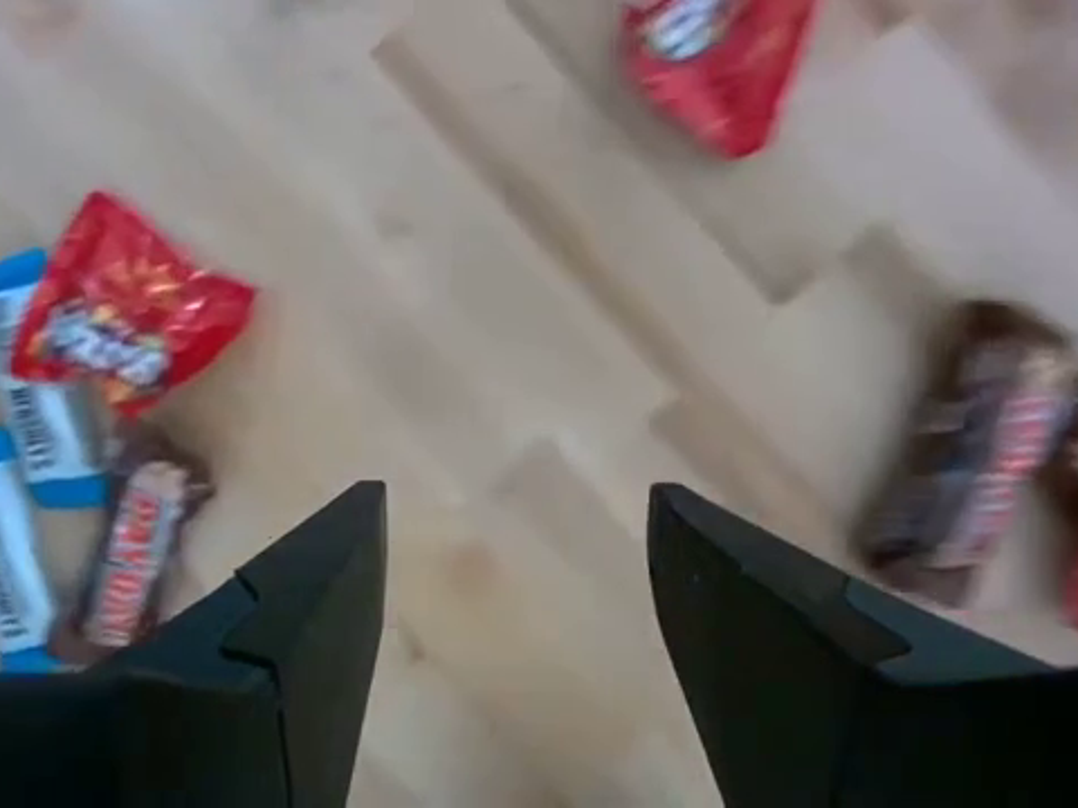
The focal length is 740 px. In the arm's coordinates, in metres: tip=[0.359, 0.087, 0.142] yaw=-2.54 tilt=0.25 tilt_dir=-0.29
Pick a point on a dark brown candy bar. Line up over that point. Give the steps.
Dark brown candy bar: pixel (996, 396)
Spot straight below the gripper: (564, 383)
Offset right in the picture ≈ 0.131 m
Offset up in the picture ≈ 0.001 m
Picture right, in the arm's axes = (cos(yaw), sin(yaw)) = (cos(-2.54), sin(-2.54)) = (-0.824, -0.566)
Picture up, in the arm's axes = (-sin(yaw), cos(yaw)) = (0.566, -0.824)
Move = offset right × picture right + offset up × picture up = 0.131 × (-0.824, -0.566) + 0.001 × (0.566, -0.824) = (-0.107, -0.075) m
Target = tip + move = (0.359, 0.087) + (-0.107, -0.075) = (0.252, 0.012) m
Length of the move = √((-0.107)² + (-0.075)²) = 0.131 m
Already lined up (within 0.02 m)? 0.131 ≥ 0.02, so no
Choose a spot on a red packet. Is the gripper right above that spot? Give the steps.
Red packet: pixel (138, 315)
Spot straight below the gripper: (564, 383)
Offset right in the picture ≈ -0.140 m
Offset up in the picture ≈ 0.024 m
Picture right, in the arm's axes = (cos(yaw), sin(yaw)) = (cos(-2.54), sin(-2.54)) = (-0.824, -0.566)
Picture up, in the arm's axes = (-sin(yaw), cos(yaw)) = (0.566, -0.824)
Move = offset right × picture right + offset up × picture up = -0.140 × (-0.824, -0.566) + 0.024 × (0.566, -0.824) = (0.129, 0.059) m
Target = tip + move = (0.359, 0.087) + (0.129, 0.059) = (0.488, 0.146) m
Length of the move = √(0.129² + 0.059²) = 0.142 m
Lined up (within 0.02 m)? 0.142 ≥ 0.02, so no
